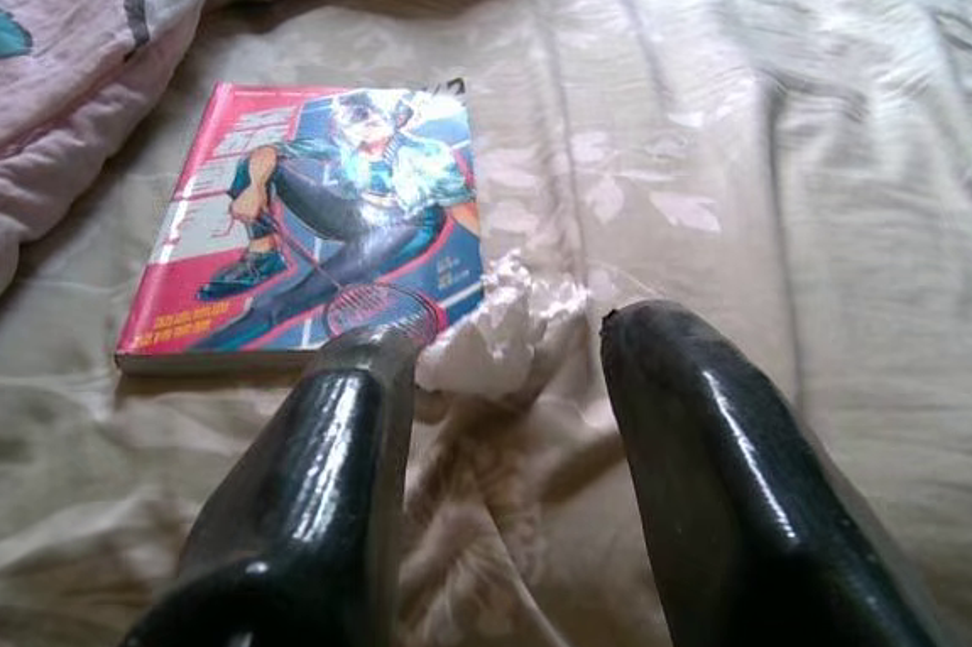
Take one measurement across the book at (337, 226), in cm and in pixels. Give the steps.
Actual size: about 15.1 cm
Opposite edges: (160, 228), (478, 226)
Size in pixels = sqrt((478 - 160)^2 + (228 - 226)^2) = 318 px
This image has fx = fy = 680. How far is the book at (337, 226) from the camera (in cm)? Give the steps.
Depth = focal length * actual size / size in pixels = 680 * 15.1 / 318 = 32.3 cm
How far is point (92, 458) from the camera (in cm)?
26.0
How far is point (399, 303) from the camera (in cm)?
29.7
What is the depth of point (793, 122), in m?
0.442
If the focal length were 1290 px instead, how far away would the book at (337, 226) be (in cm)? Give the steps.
Depth = focal length * actual size / size in pixels = 1290 * 15.1 / 318 = 61.3 cm
